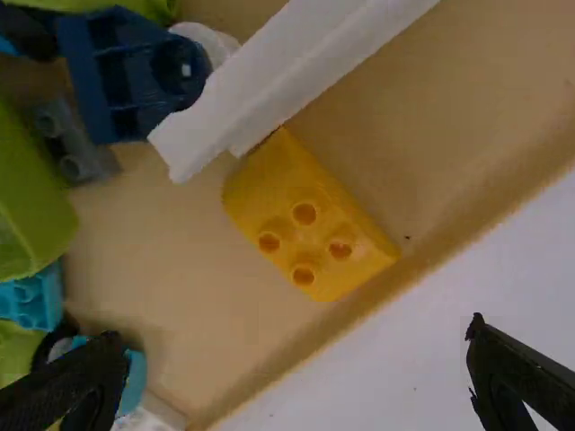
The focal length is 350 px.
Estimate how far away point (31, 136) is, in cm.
11.3
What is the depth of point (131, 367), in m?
0.167
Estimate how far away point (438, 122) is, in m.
0.112
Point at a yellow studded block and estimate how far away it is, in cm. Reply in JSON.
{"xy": [288, 206], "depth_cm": 11.3}
